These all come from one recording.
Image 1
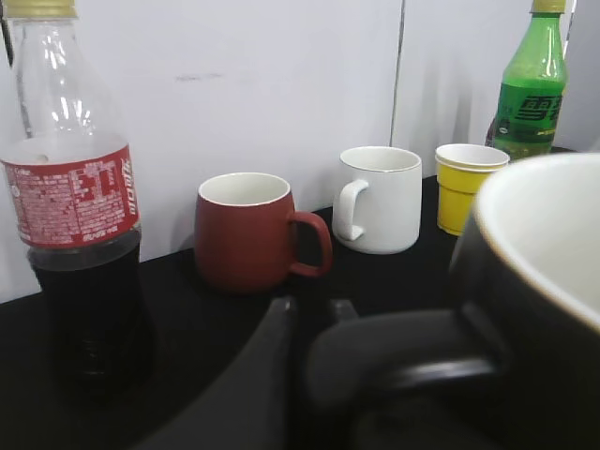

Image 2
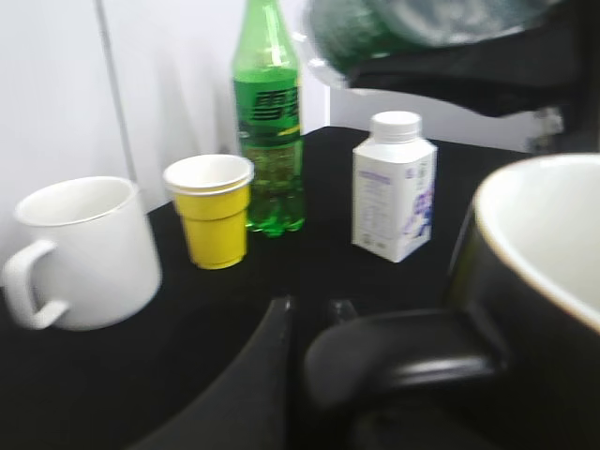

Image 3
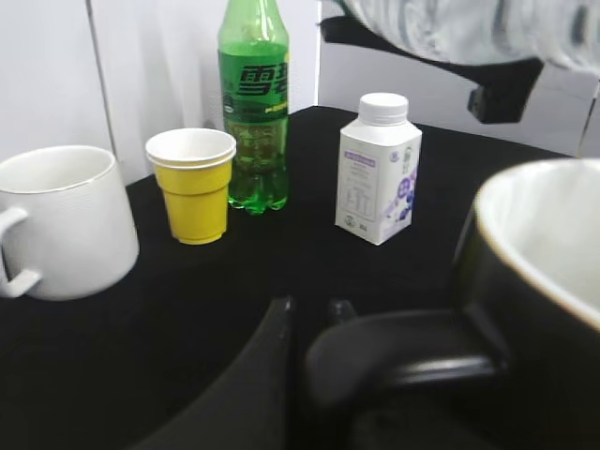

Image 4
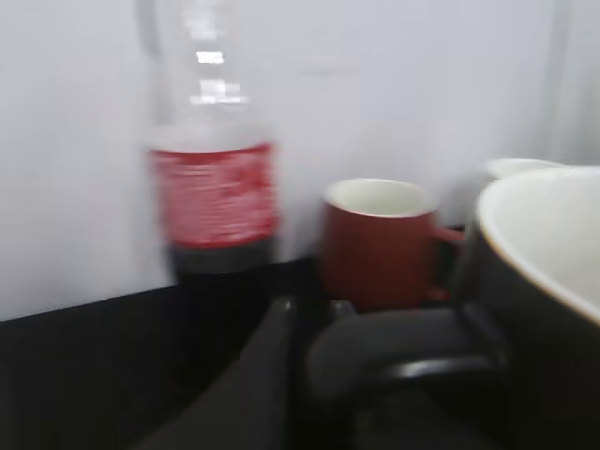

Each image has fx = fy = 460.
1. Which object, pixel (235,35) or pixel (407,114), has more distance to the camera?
Pixel (407,114).
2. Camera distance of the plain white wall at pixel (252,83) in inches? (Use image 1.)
17.4 in.
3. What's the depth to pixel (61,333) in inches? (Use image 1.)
10.2 in.
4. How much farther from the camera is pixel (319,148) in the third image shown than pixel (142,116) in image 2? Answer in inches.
5.0 in.
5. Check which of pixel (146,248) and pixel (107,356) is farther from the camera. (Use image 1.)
Pixel (146,248).
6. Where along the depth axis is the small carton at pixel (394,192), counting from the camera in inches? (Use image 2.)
15.1 in.
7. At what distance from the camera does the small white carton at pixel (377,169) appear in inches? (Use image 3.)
15.0 in.
